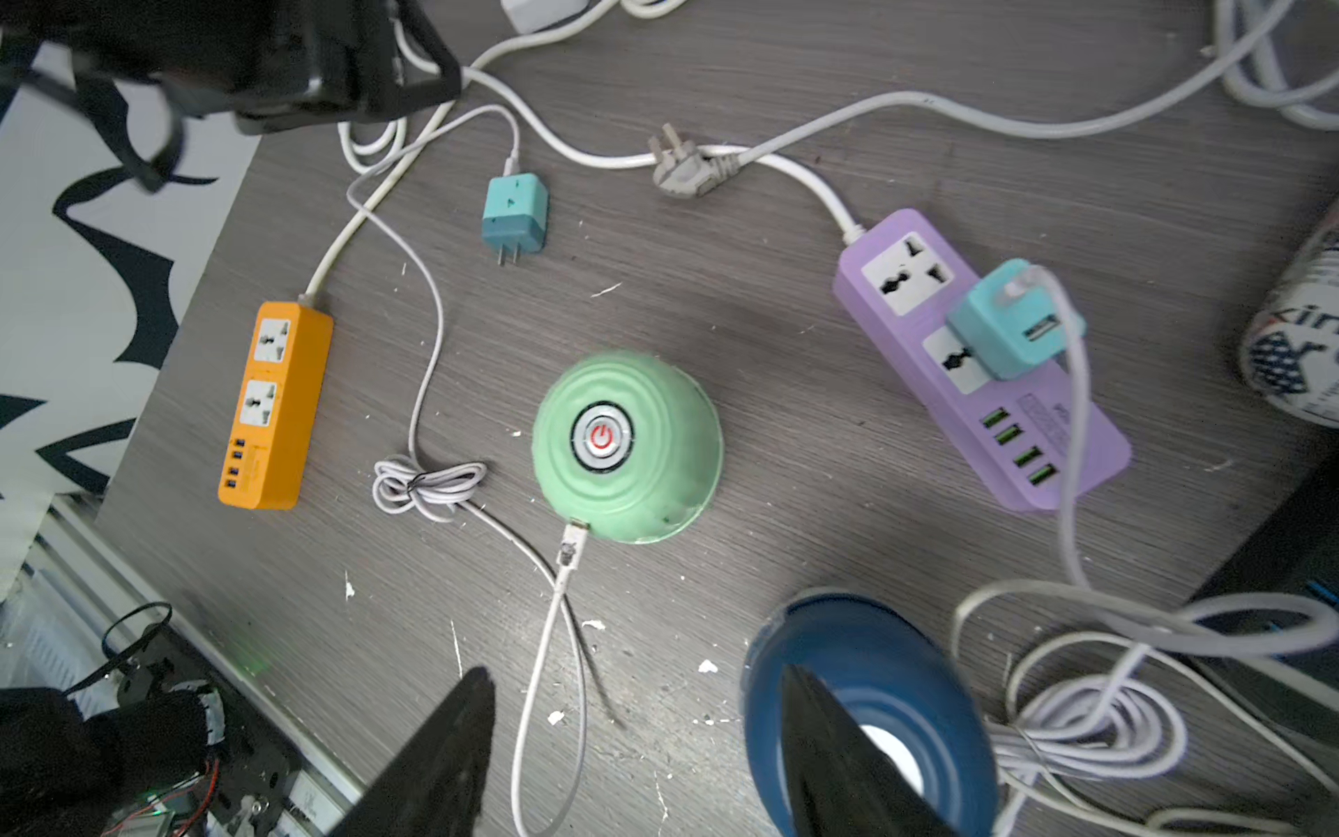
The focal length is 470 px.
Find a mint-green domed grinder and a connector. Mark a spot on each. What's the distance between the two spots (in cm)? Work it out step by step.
Mint-green domed grinder: at (630, 446), depth: about 19.7 cm
Connector: at (685, 176), depth: about 30.8 cm
Difference across the image: about 16.4 cm
Depth difference = 30.8 - 19.7 = 11.1 cm
Total distance = sqrt(difference across the image^2 + depth difference^2) = sqrt(16.4^2 + 11.1^2) = 19.8 cm
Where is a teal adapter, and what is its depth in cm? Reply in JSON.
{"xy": [1011, 333], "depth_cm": 19.3}
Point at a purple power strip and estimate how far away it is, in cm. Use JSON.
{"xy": [904, 280], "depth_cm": 24.9}
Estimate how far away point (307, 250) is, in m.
0.432
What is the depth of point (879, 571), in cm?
26.0
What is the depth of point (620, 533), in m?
0.202
